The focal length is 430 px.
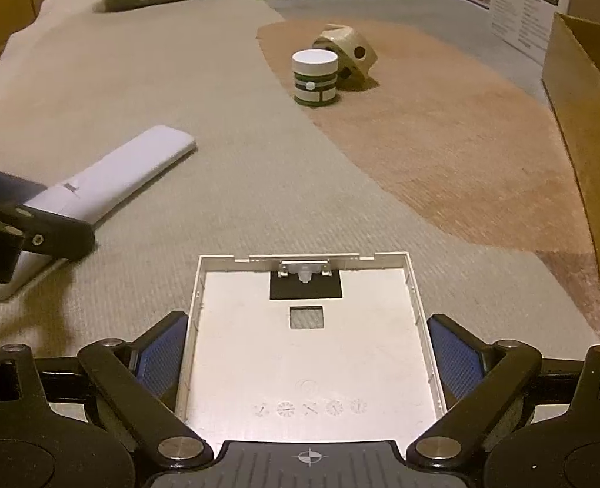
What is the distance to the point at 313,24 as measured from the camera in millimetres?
431

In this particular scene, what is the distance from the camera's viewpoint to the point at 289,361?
0.14 m

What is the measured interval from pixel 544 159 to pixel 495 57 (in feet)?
0.61

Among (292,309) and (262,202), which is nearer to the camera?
(292,309)

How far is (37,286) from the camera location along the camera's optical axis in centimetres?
17.9

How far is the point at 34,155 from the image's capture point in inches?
10.24

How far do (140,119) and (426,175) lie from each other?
19.7cm

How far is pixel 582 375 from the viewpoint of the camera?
0.07 metres

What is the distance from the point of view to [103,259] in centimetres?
19.2

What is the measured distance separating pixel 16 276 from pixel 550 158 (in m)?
0.31

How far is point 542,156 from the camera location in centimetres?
24.7

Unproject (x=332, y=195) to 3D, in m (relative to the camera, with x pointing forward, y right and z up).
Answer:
(0.221, 0.016, 0.024)

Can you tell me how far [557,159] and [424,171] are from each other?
0.322 feet

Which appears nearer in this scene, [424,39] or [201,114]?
[201,114]

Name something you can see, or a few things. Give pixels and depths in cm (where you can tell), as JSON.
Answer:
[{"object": "green band", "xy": [314, 78]}, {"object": "beige tape dispenser", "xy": [347, 56], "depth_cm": 29.0}, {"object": "flat white square tray-like cover", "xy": [310, 344], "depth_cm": 14.1}]

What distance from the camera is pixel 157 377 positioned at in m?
0.10

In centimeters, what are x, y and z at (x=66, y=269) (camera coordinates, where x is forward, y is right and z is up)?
(18.7, -11.0, -1.3)

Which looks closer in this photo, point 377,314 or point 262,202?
point 377,314
